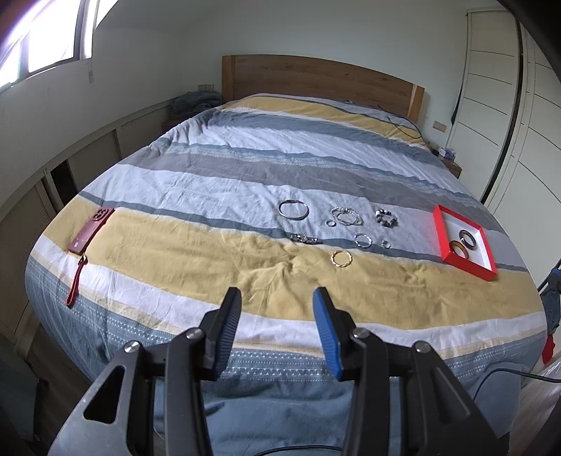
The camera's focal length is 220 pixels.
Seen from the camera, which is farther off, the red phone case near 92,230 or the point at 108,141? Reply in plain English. Looking at the red phone case near 92,230 and the point at 108,141, the one further back is the point at 108,141.
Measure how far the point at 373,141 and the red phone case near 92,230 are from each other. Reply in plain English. The Euclidean distance from the point at 373,141 to the red phone case near 92,230 measures 51.5 inches.
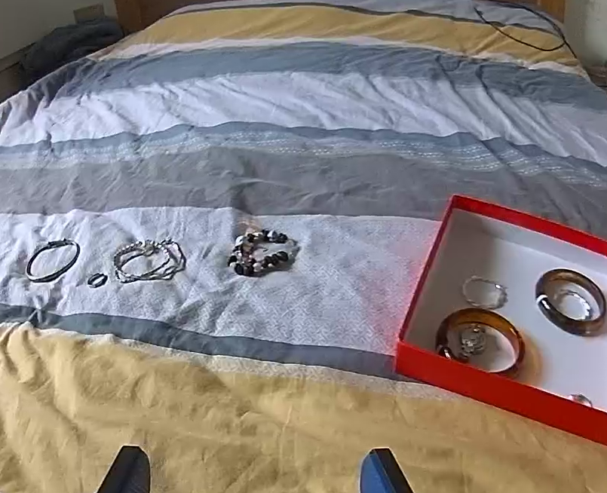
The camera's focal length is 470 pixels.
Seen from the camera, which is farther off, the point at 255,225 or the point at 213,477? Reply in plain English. Looking at the point at 255,225 and the point at 213,477, the one further back is the point at 255,225.
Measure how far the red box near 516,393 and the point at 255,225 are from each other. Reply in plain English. The Euclidean distance from the red box near 516,393 to the point at 255,225 measures 12.4 inches.
